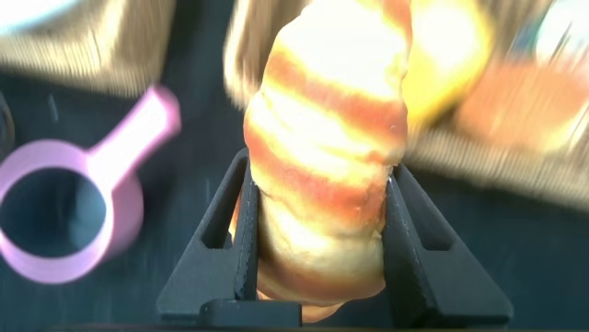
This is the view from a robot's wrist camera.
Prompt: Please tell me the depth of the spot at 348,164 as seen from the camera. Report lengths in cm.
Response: 8.4

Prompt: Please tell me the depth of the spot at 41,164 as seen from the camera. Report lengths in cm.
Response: 21.5

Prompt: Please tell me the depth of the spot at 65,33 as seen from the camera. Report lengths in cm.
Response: 26.0

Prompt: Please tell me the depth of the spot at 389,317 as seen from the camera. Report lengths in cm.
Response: 25.9

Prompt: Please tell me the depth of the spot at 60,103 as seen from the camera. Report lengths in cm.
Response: 26.8

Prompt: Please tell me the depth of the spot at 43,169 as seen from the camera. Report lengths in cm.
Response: 22.2

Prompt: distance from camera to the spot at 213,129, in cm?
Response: 26.4

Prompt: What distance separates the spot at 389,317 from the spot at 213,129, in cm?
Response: 22.5

